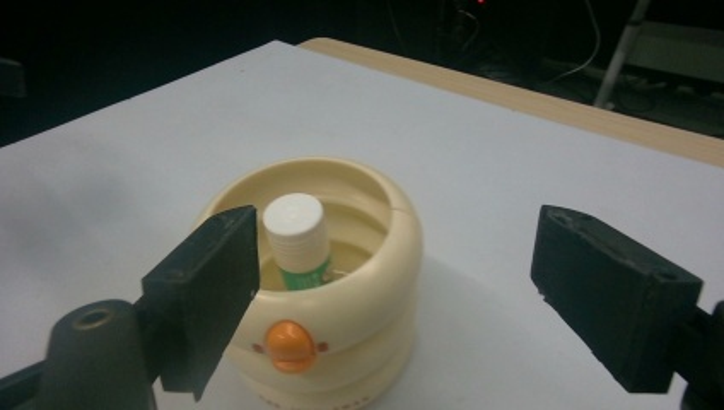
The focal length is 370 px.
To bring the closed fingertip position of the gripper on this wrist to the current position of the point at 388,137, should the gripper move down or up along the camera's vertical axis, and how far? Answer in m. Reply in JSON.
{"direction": "up", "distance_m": 0.074}

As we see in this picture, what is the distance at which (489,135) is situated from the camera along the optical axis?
36.5 centimetres

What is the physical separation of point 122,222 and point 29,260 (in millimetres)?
65

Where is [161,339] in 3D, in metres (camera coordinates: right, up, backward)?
(-0.034, -0.023, -0.063)

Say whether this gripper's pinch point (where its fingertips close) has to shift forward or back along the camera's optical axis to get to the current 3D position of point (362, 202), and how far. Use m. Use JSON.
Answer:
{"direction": "forward", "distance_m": 0.072}

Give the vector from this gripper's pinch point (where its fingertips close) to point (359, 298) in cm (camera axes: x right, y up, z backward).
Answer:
(-1.0, -2.6, -1.9)

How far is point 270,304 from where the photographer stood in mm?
127

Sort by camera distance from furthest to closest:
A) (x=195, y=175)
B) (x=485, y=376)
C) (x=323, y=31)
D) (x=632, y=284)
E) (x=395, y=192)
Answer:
1. (x=323, y=31)
2. (x=195, y=175)
3. (x=485, y=376)
4. (x=395, y=192)
5. (x=632, y=284)

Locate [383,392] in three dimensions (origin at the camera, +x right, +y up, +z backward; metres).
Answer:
(0.011, -0.096, -0.189)

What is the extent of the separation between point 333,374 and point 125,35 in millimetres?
770

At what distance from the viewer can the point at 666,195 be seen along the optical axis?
0.290 meters

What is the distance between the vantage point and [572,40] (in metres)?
1.524

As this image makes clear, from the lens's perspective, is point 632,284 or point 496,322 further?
point 496,322

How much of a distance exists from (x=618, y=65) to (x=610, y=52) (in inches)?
9.26

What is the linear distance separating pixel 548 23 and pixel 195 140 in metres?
1.478

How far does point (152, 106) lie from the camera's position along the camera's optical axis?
45.1 centimetres

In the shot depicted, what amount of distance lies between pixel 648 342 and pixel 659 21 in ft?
5.455

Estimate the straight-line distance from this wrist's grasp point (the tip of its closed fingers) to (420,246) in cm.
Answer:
4.6

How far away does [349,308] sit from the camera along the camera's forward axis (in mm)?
129

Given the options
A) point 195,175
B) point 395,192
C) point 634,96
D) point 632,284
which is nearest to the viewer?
point 632,284

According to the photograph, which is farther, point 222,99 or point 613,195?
point 222,99

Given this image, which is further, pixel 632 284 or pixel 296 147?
pixel 296 147

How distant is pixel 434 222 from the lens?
284mm

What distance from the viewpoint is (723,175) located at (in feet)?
0.995

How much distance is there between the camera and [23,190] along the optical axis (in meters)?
0.341

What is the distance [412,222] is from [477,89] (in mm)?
382

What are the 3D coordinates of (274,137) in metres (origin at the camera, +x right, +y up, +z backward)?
(-0.091, 0.070, -0.386)
